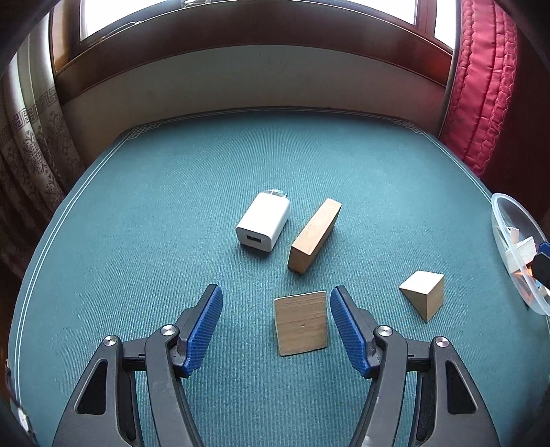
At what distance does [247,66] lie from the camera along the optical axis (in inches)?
13.30

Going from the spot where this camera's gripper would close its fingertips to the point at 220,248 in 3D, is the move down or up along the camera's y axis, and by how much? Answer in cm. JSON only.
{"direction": "up", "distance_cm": 2.3}

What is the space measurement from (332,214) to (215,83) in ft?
1.34

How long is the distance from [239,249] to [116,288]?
0.371ft

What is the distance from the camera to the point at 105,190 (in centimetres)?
22.3

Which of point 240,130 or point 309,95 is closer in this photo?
point 240,130

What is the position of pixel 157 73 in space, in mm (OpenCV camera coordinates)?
(-256, -348, 307)

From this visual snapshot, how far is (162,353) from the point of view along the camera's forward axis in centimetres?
5.9

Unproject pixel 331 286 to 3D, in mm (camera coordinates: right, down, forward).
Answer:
(40, 39, 145)

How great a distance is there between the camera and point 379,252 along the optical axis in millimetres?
164

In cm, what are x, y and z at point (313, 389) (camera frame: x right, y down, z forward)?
(2.3, 9.3, 9.8)

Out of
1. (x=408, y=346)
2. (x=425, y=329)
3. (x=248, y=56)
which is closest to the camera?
(x=408, y=346)

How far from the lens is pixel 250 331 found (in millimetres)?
123

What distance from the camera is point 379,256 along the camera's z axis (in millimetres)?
161

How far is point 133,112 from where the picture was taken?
36.4 centimetres

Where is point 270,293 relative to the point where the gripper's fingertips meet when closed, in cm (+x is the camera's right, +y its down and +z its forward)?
(-0.3, 0.7, 1.1)

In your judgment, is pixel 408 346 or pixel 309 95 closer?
pixel 408 346

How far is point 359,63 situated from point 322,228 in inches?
17.62

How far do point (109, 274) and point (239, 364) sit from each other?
0.14 metres

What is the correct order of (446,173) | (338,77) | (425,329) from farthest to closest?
(338,77) > (446,173) > (425,329)

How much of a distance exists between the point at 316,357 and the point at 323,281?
5.5 cm

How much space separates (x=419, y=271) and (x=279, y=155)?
212mm

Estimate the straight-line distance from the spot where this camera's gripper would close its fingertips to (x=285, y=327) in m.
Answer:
0.03

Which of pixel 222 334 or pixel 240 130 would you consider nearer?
pixel 222 334

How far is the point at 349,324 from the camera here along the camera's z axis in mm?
86

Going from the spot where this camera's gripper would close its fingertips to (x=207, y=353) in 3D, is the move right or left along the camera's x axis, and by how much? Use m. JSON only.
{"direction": "left", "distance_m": 0.042}

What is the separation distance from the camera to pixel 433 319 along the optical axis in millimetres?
121
